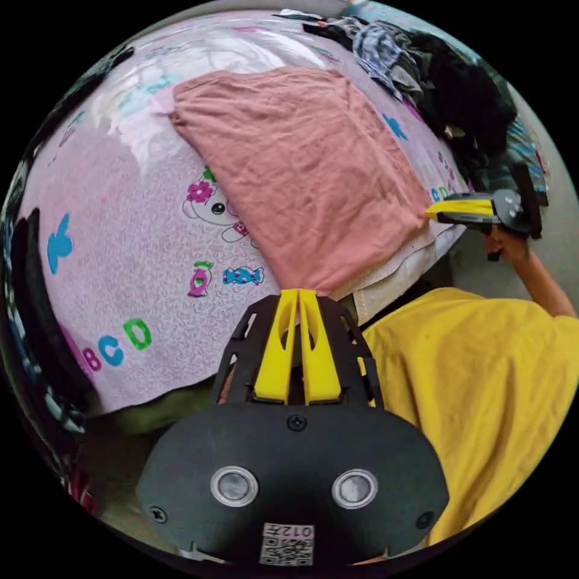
From where the picture was taken, the surface at <403, 255> is about 24 cm away.
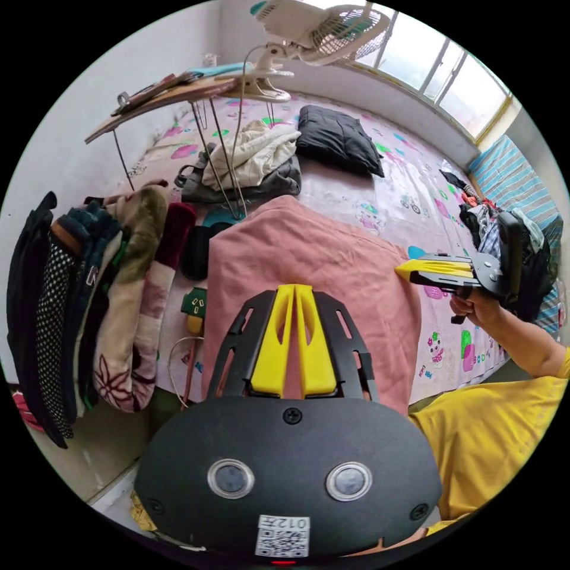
From where the picture was taken, the surface at <202, 428> is about 4 cm away.
